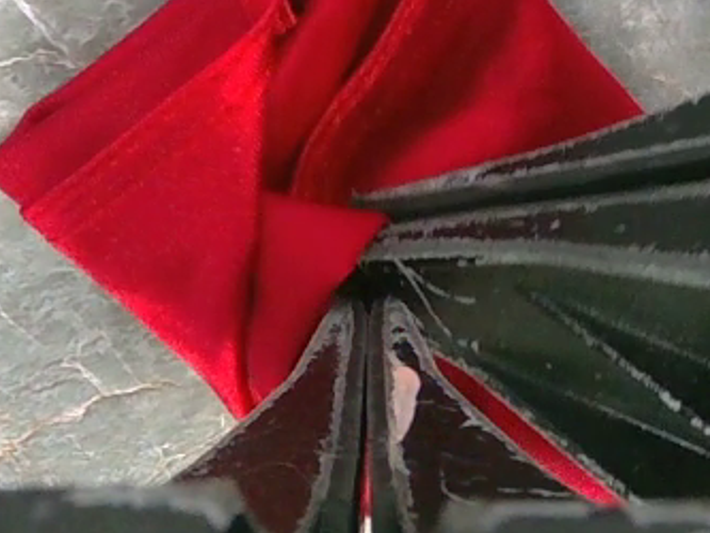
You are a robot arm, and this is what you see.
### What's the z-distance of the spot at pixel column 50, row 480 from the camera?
17.3 centimetres

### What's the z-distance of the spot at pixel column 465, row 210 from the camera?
13.9 centimetres

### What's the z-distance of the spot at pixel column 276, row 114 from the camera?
14.5 centimetres

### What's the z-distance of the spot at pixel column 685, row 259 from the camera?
10.9 centimetres

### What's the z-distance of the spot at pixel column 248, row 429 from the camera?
9.5 centimetres

